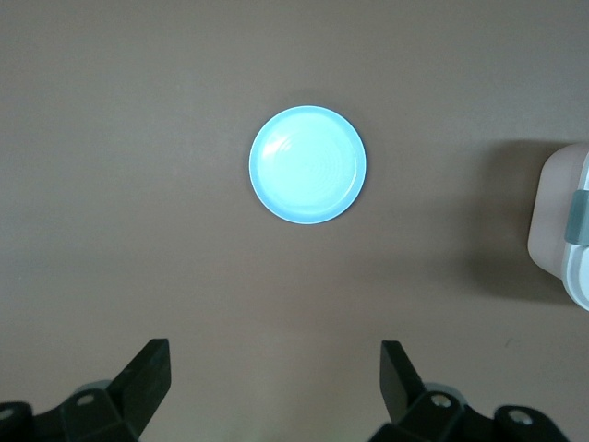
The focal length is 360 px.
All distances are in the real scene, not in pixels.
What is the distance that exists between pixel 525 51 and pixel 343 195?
0.345m

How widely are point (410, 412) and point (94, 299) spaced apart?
0.688 meters

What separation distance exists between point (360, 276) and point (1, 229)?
653mm

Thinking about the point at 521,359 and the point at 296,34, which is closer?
the point at 296,34

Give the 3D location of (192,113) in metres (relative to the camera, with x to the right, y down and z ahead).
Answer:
(-0.168, -0.178, 0.590)

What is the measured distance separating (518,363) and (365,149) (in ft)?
1.477

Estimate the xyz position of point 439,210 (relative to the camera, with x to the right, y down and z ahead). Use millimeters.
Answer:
(236, -16, 577)

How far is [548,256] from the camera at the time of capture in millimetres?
498

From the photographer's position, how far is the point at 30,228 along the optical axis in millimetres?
646

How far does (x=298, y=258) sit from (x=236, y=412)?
322 mm

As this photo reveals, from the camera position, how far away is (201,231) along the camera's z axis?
0.618 metres

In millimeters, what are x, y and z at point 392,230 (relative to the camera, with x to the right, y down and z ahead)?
(162, 15, 589)

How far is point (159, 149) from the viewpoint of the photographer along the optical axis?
0.604 m

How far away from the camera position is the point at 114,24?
58.1 cm

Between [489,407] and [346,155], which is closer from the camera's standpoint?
[346,155]

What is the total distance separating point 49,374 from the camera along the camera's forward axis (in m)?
0.686

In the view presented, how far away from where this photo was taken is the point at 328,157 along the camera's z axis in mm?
575

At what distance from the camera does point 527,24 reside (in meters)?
0.527

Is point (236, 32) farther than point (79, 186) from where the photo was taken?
No

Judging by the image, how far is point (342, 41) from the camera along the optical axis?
55.4cm

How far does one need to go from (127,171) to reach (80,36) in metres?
0.228
